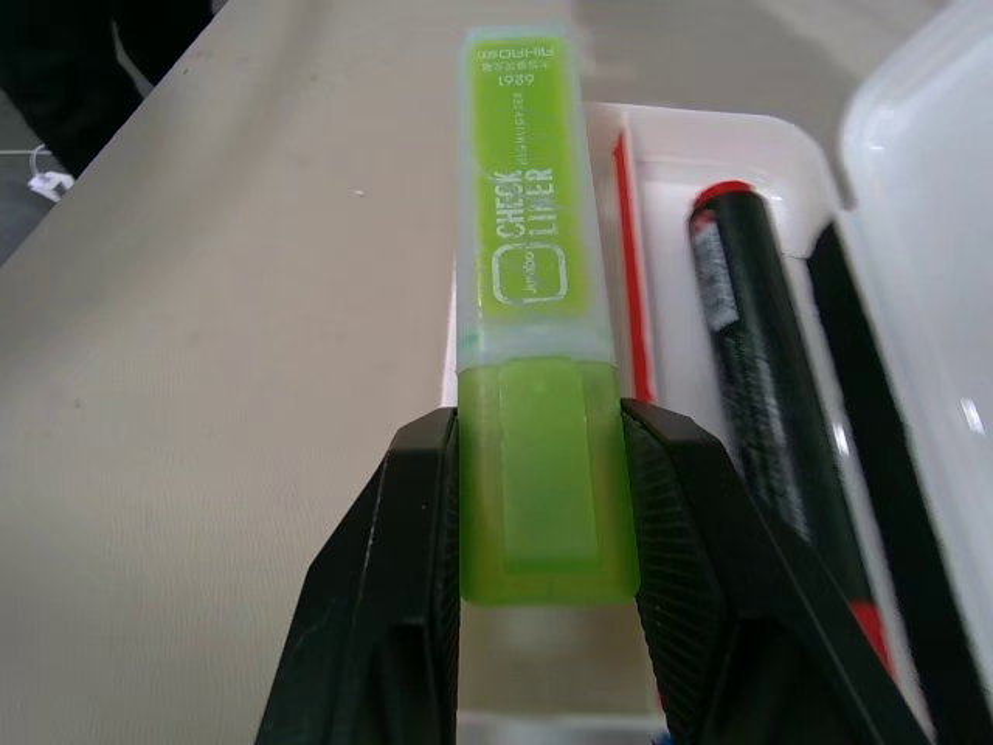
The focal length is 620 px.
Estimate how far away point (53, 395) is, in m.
0.136
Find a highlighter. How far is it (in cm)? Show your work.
Pixel: (536, 311)
Endpoints: (457, 317), (609, 314)
Apparent size = √((609 - 457)² + (317 - 314)²) = 152 px
Actual size ≈ 2.4 cm
Depth = focal length · actual size / apparent size = 620 · 2.4 / 152 = 9.8 cm
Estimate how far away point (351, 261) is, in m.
0.156
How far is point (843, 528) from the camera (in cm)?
11.1
